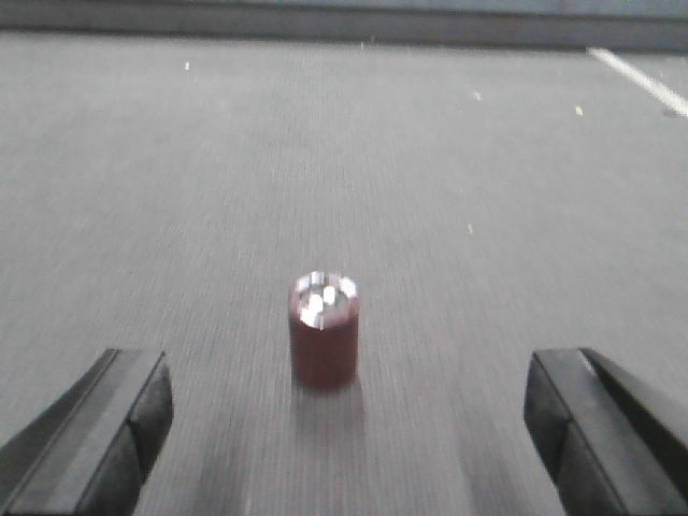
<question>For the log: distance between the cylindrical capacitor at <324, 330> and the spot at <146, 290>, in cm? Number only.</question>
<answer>11.5</answer>
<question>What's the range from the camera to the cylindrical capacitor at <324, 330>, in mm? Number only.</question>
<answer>211</answer>
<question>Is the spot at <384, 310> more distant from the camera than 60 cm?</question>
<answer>No.</answer>
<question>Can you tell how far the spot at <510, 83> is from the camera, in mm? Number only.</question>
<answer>591</answer>
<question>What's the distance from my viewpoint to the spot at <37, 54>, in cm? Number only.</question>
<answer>55.3</answer>
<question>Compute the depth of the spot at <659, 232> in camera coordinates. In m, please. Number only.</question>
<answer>0.358</answer>
